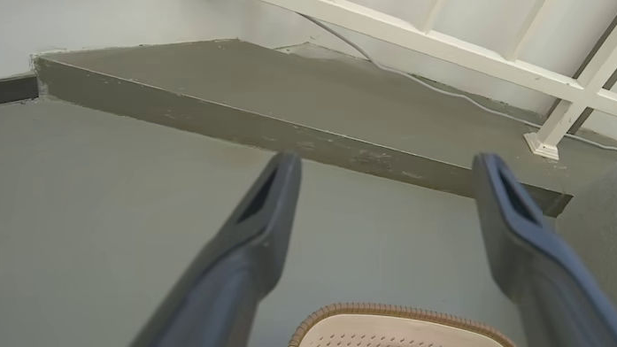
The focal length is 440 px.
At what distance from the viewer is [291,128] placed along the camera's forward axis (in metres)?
0.80

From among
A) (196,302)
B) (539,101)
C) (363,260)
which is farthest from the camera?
(539,101)

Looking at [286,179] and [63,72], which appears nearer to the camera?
[286,179]

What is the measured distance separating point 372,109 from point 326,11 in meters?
0.23

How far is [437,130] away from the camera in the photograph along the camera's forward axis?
90.6cm

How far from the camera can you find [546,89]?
848 mm

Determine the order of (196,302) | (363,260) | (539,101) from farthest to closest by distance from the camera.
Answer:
1. (539,101)
2. (363,260)
3. (196,302)

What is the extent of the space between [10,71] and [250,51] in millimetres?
412

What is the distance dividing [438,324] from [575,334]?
0.48 m

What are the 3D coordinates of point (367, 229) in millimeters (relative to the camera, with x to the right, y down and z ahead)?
(102, 96, 749)

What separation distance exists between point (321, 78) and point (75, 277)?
1.905 ft

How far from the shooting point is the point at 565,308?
6.2 centimetres

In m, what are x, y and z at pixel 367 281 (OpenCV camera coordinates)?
(0.092, 0.167, 0.676)

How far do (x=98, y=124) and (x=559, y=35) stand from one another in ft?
3.43

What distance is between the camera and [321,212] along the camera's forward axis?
0.75 meters

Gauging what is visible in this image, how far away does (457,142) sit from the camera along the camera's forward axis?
0.90 meters

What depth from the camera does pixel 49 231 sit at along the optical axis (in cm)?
61.4

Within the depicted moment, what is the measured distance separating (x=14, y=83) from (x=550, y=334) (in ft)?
2.82

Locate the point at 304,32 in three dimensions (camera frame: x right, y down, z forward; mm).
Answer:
(-9, -347, 1051)

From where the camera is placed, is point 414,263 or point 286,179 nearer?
point 286,179

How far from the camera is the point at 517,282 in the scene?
0.07 meters

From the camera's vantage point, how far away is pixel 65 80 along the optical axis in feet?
2.50

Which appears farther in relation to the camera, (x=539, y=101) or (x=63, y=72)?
(x=539, y=101)
